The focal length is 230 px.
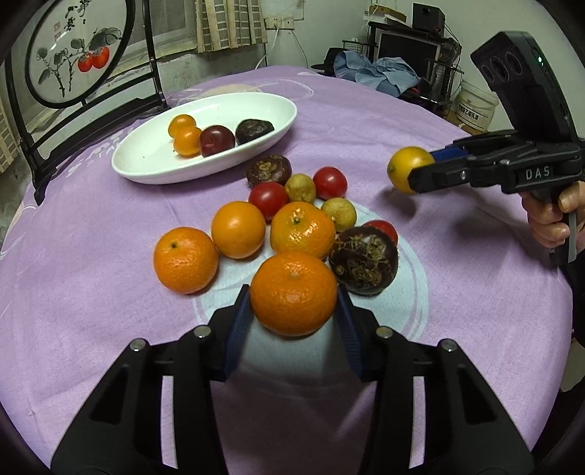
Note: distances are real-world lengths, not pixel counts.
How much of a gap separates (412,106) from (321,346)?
48.5cm

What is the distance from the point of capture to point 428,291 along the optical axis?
0.128 meters

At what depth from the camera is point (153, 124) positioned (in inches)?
10.92

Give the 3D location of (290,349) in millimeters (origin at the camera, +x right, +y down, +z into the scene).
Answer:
(-1, 63, 110)

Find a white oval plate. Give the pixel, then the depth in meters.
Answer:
(146, 164), 0.230 meters

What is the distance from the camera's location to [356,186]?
19.9 cm

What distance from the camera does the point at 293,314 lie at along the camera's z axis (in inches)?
3.54

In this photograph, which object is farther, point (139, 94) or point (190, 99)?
point (139, 94)

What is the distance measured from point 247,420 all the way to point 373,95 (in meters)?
0.531

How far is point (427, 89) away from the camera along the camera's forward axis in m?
0.760

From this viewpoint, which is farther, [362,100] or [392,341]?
[362,100]

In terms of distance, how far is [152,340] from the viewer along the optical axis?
0.107 meters

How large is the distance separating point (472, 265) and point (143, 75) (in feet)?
1.913

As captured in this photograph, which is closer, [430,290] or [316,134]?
[430,290]

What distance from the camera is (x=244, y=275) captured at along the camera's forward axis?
0.142 meters

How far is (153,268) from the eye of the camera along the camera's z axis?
142 millimetres

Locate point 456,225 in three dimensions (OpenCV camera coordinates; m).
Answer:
(0.148, -0.006, 0.164)

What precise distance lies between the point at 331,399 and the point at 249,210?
120 mm

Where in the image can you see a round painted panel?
(73, 55)
